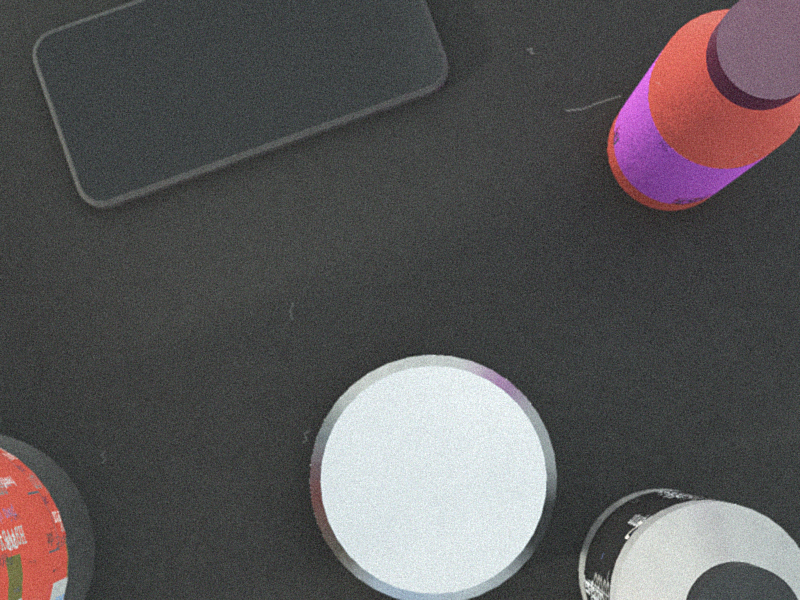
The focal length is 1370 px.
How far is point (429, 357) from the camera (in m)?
0.47
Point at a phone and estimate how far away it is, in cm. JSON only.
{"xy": [223, 82], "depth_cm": 50.6}
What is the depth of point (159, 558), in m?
0.50
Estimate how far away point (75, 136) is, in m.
0.50
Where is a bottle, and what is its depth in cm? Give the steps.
Location: (710, 105)
Endpoints: (671, 40), (759, 160)
Size in the image = √((759 − 671)² + (160 − 40)²) = 149 px
Actual size ≈ 4.5 cm
Distance from the camera = focal length × actual size / size in the image = 1370 × 4.5 / 149 = 41.4 cm
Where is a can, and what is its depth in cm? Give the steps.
Location: (433, 479)
Endpoints: (310, 477), (556, 477)
Size in the image = 556 − 310 = 246 px
Actual size ≈ 8.4 cm
Distance from the camera = focal length × actual size / size in the image = 1370 × 8.4 / 246 = 46.8 cm
